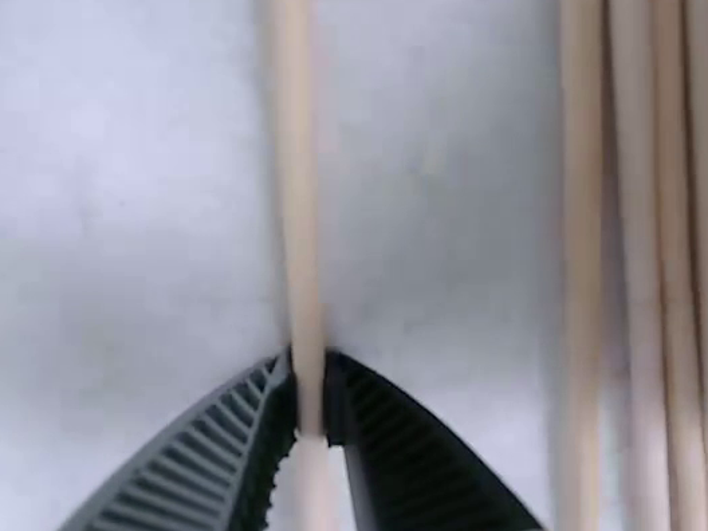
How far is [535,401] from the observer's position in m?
0.130

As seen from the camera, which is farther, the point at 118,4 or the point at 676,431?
the point at 676,431

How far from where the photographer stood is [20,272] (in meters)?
0.120

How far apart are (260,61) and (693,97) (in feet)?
0.244

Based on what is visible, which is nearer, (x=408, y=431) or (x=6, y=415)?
(x=408, y=431)

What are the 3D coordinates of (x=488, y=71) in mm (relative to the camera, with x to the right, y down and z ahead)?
(23, -33, 105)

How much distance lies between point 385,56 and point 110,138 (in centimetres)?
5.2

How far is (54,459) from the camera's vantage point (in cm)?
13.7

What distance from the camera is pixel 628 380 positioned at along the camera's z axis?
125 mm

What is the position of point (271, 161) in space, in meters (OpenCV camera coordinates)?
(-0.015, -0.019, 0.111)

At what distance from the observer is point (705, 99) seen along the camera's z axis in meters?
0.104

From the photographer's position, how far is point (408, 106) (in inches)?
4.23

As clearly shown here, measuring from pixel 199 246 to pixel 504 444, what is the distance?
0.255ft

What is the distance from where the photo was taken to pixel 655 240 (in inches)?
4.42

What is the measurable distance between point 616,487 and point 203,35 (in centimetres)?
12.2

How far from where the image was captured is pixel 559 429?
12.9 centimetres

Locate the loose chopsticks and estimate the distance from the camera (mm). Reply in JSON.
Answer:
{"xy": [634, 208], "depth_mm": 110}
